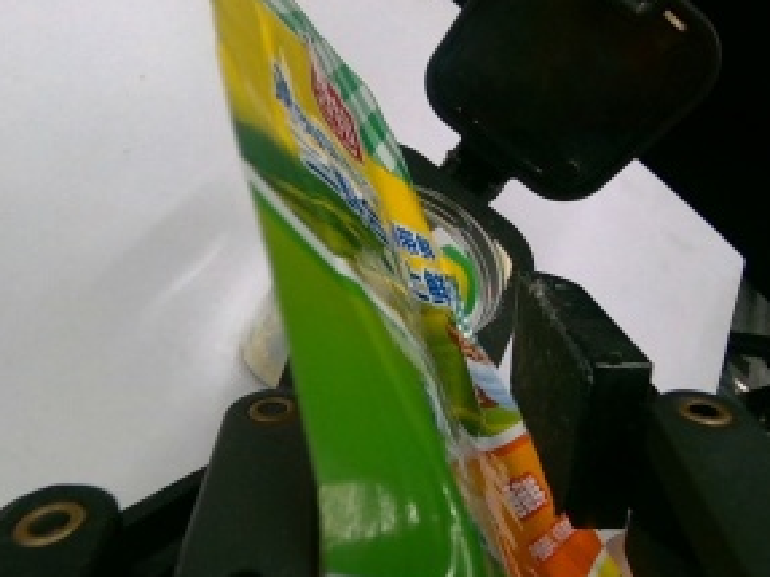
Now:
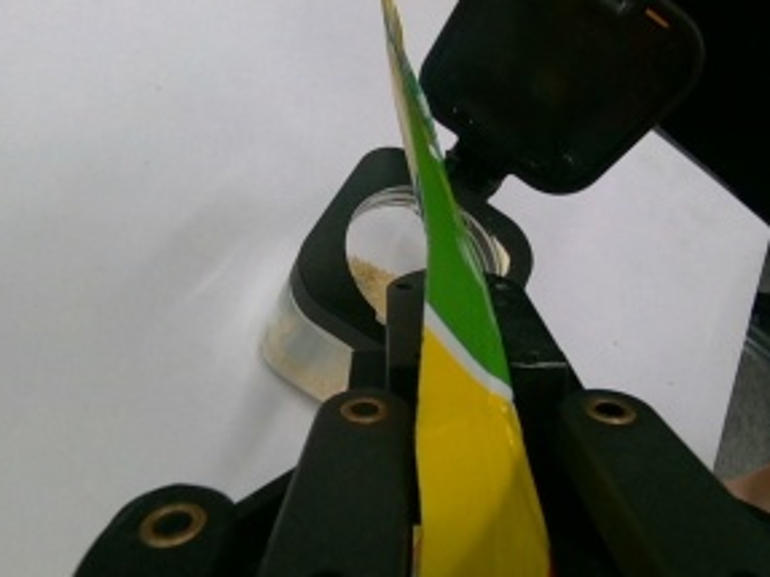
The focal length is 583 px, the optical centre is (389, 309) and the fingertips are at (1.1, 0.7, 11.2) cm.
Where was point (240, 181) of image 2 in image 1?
[225, 175]
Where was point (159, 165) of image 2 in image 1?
[141, 154]
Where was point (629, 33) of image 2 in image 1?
[645, 34]
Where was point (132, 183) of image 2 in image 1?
[111, 171]
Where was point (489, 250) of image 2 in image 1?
[491, 255]
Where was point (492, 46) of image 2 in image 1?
[503, 44]
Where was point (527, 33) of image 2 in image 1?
[540, 31]
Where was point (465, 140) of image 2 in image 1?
[468, 141]
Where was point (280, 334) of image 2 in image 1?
[264, 335]
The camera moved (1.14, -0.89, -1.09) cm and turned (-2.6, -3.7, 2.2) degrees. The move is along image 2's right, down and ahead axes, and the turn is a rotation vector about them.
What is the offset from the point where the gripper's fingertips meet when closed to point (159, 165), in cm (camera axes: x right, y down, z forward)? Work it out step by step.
In image 1: (141, 154)
Lens distortion: small
Corrected for the turn = (141, 154) rotated by (2.6, 3.7, -2.2) degrees = (175, 138)
Shift in y = 138 - 165 = -27 px
Pixels from centre = 138 - 309 = -171 px
Depth = (focal length × move down - pixels from centre × move ahead) / shift = (583 × (-0.89) - (-171) × (-1.09)) / (-27) = (-518.87 - 186.39) / (-27) = -705.26 / (-27) = 26.1 cm
Right of the camera = (x - centre x) × depth / focal length = (159 - 389) × 26.1 / 583 = -10.3 cm
Down from the camera = (y - centre y) × depth / focal length = (165 - 309) × 26.1 / 583 = -6.4 cm
Offset = (right, down, depth) - fingertips = (-10.3, -6.4, 26.1) - (1.1, 0.7, 11.2) = (-11.4, -7.1, 14.9) cm
Between the fingers? no
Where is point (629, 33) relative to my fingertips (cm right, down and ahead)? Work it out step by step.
In image 1: (645, 34)
Lens distortion: small
Corrected for the turn = (645, 34) rotated by (2.6, 3.7, -2.2) degrees = (686, -19)
Shift in x = 686 - 629 = 57 px
Pixels from centre = 686 - 389 = 297 px
Depth = (focal length × move right - pixels from centre × move ahead) / shift = (583 × 1.14 - 297 × (-1.09)) / 57 = (664.62 - (-323.73)) / 57 = 988.35 / 57 = 17.3 cm
Right of the camera = (x - centre x) × depth / focal length = (629 - 389) × 17.3 / 583 = 7.1 cm
Down from the camera = (y - centre y) × depth / focal length = (33 - 309) × 17.3 / 583 = -8.2 cm
Offset = (right, down, depth) - fingertips = (7.1, -8.2, 17.3) - (1.1, 0.7, 11.2) = (6.0, -8.9, 6.1) cm
Between the fingers? no
